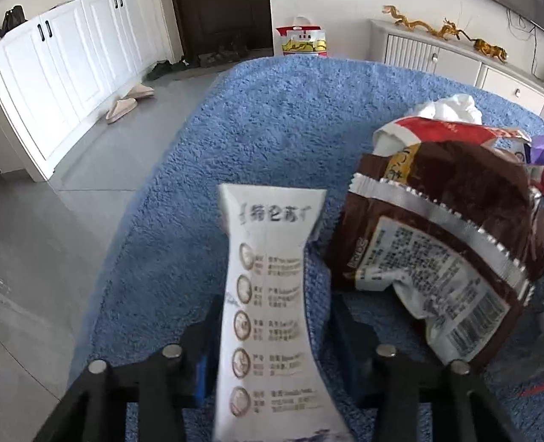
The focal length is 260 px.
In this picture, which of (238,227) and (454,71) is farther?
(454,71)

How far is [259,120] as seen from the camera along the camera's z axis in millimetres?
233

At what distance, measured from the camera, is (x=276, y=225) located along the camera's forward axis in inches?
4.46

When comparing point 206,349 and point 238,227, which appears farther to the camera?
point 238,227

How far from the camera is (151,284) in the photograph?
0.450 feet

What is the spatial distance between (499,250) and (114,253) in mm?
214

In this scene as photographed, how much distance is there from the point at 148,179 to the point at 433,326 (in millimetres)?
218

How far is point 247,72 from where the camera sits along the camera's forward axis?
1.046ft

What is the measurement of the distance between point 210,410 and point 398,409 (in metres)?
0.086

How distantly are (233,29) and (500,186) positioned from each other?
2406 millimetres

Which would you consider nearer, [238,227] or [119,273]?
[238,227]

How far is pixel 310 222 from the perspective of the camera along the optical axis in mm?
114

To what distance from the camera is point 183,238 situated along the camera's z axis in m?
0.156

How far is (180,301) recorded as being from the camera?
13.0 centimetres

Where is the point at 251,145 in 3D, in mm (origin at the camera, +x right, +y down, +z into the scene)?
(-17, -62, 208)

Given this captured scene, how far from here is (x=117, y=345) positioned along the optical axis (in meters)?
0.114

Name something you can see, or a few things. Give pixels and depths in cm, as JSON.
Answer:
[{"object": "squashed white milk carton", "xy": [270, 329], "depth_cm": 8.5}, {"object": "blue fuzzy worktop", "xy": [283, 117], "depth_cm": 23.3}, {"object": "white tissue", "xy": [457, 106], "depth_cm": 19.6}, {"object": "brown snack bag", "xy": [445, 244], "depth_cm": 9.6}]

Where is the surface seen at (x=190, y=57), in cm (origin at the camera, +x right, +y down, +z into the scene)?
(-68.1, -136.3, 178.7)
